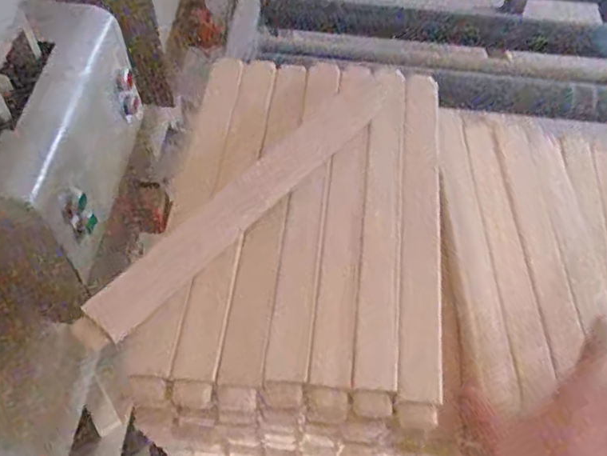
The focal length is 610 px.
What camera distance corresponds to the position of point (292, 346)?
424 millimetres

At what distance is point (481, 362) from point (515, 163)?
8.57 inches

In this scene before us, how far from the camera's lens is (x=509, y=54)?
3.367 feet

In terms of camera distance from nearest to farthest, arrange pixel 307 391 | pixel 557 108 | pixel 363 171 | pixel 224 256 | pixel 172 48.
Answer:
pixel 307 391 < pixel 224 256 < pixel 363 171 < pixel 557 108 < pixel 172 48

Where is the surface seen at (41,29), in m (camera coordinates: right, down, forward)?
(-0.328, -0.248, 0.759)

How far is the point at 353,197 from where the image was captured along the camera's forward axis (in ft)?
1.613

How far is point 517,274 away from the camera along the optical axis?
1.657ft

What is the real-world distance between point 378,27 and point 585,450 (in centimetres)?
85.9

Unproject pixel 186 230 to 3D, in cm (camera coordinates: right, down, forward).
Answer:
(-8.6, 0.2, 44.5)

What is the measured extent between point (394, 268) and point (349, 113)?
15.2 centimetres

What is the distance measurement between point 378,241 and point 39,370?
0.568m

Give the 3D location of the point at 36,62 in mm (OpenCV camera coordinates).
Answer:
(-315, -195, 716)

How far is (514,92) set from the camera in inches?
37.79

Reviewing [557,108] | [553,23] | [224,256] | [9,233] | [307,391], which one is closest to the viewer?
[307,391]

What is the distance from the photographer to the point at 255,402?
408mm

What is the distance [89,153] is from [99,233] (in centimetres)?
12.7

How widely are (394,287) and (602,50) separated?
79.1cm

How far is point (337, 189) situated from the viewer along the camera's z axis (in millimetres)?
492

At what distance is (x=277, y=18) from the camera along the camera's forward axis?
42.54 inches

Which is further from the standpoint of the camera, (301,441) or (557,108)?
(557,108)

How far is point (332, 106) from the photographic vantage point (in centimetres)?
53.5

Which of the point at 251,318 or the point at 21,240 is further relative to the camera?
the point at 21,240

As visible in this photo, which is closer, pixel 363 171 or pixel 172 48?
pixel 363 171
